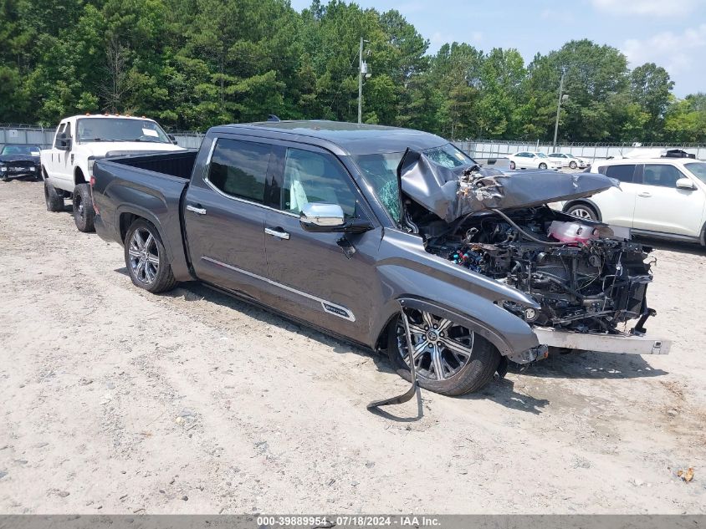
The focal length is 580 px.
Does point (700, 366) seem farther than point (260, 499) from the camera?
Yes

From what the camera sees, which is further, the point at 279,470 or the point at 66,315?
the point at 66,315

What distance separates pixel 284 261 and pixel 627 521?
316 centimetres

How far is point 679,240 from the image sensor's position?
10333 millimetres

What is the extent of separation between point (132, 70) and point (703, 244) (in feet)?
148

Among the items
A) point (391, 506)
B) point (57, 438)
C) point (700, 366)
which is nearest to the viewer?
point (391, 506)

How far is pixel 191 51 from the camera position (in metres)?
50.1

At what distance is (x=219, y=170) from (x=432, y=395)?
2.99 meters

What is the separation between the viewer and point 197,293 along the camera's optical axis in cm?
674

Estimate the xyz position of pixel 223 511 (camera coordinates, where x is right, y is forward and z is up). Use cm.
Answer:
(-69, 305, -131)

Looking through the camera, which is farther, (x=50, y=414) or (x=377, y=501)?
(x=50, y=414)

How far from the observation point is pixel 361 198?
457cm

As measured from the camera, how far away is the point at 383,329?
178 inches

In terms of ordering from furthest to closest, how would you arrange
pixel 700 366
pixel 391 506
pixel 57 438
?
pixel 700 366, pixel 57 438, pixel 391 506

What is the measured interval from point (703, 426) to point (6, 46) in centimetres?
5393

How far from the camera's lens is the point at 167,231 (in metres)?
6.09

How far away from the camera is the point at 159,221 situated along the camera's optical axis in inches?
242

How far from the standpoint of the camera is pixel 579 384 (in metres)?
4.67

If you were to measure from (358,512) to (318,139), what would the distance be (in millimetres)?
3044

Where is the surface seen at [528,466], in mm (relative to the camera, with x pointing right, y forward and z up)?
(1061, 3483, -1225)

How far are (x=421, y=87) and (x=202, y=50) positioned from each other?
91.4 feet

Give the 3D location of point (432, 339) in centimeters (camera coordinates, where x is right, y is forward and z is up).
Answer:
(60, 436, -57)

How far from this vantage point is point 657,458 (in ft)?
11.9
